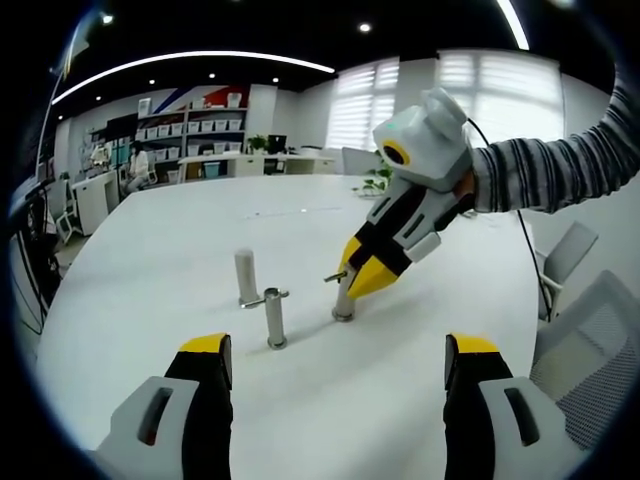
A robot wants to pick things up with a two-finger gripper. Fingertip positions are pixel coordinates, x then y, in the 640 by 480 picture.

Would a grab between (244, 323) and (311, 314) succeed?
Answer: Yes

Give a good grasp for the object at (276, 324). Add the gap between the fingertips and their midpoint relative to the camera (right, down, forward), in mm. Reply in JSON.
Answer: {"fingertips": [[249, 305], [305, 333]], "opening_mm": 59, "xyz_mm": [-50, 64, 168]}

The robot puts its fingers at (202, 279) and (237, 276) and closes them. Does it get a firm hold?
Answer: No

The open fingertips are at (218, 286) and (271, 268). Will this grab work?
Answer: Yes

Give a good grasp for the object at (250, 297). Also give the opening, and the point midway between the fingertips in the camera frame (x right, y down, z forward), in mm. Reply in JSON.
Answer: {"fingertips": [[228, 285], [266, 280]], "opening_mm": 41, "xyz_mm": [-89, 40, 203]}

